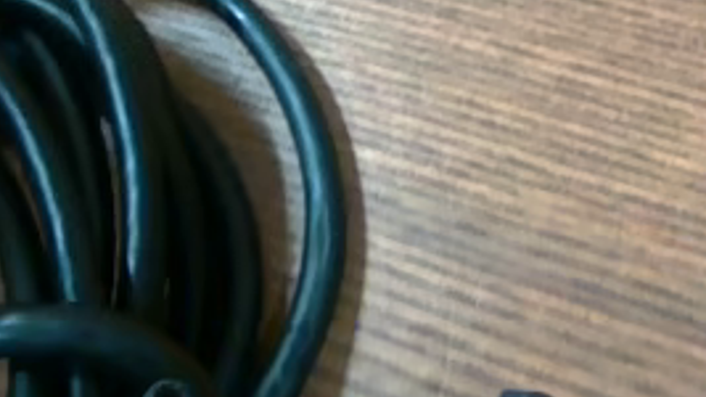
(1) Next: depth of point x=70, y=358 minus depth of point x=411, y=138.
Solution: approx. -2.5 centimetres
